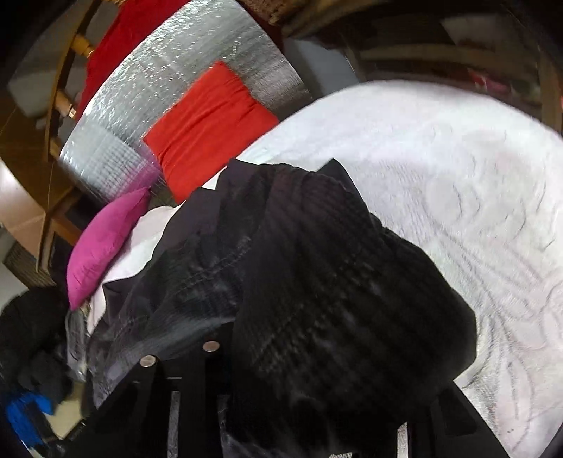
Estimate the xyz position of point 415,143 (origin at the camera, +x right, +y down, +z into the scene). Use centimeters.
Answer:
(13.4, -10.6, 17.3)

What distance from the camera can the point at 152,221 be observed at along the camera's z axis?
0.501 metres

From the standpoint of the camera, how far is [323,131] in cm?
29.9

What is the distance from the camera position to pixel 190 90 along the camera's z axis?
0.545 m

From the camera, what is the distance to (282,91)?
642 mm

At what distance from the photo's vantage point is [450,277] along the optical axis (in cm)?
10.0

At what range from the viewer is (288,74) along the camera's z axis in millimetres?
601

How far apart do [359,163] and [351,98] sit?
0.802 feet

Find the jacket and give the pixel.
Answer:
(316, 282)

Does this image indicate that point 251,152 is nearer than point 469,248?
No

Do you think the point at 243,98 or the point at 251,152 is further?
the point at 243,98

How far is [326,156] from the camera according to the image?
9.74 inches

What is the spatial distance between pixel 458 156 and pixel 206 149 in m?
0.599

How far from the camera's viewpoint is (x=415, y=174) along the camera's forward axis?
154 millimetres

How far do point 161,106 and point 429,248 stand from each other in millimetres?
881

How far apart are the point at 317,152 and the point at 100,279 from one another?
687 millimetres

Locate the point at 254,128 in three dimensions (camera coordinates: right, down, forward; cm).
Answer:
(-8.4, -32.5, 52.7)

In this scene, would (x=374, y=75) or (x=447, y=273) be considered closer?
(x=447, y=273)
